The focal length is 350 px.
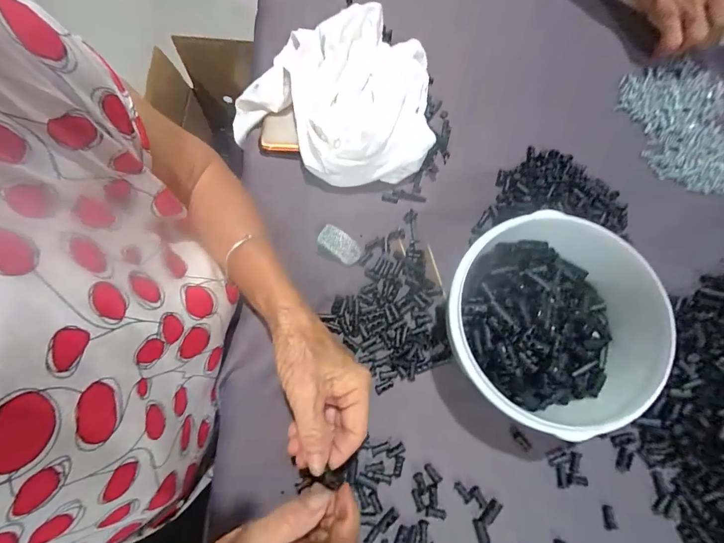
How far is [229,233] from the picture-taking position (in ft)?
1.132

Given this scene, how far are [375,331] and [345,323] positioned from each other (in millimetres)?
29

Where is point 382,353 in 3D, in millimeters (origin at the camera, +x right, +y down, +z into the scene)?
(19, 76, 328)

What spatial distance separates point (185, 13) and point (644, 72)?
1150 millimetres

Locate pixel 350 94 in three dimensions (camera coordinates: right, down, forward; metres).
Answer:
(-0.011, -0.173, 0.346)

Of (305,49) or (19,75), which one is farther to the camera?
(305,49)

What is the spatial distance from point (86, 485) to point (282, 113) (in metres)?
0.349

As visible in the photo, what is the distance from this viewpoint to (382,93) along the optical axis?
0.344 meters

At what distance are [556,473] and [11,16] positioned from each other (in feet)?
1.522

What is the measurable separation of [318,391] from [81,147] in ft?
0.680

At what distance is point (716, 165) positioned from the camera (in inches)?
14.44

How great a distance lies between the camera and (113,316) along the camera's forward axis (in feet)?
0.651

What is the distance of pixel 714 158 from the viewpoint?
0.369m

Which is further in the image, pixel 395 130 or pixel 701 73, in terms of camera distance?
pixel 701 73

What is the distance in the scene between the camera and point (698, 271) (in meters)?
0.350

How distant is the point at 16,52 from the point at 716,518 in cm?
54.4

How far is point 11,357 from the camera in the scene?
5.92 inches

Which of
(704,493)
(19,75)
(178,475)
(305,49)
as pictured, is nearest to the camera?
(19,75)

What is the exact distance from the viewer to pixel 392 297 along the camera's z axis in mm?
342

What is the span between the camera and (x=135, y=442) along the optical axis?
219mm

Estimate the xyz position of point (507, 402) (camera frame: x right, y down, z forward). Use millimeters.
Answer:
(103, 93, 251)

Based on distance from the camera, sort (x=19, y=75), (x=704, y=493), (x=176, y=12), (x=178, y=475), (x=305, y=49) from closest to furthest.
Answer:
(x=19, y=75)
(x=178, y=475)
(x=704, y=493)
(x=305, y=49)
(x=176, y=12)

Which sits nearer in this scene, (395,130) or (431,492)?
(431,492)
